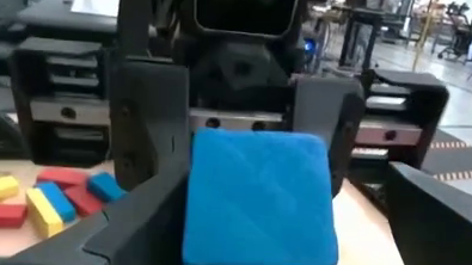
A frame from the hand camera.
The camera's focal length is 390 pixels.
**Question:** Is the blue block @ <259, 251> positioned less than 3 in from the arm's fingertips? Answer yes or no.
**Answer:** Yes

